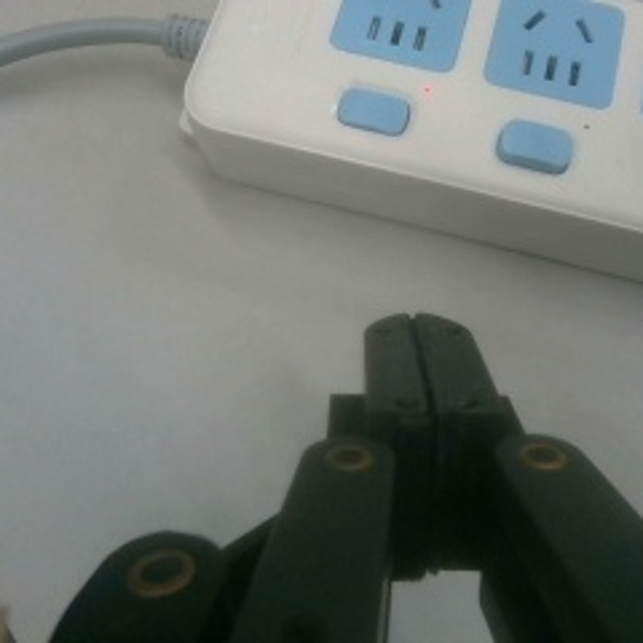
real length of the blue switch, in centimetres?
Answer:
1.8 centimeters
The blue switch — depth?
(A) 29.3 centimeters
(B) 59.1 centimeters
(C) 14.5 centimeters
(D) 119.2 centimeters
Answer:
(C) 14.5 centimeters
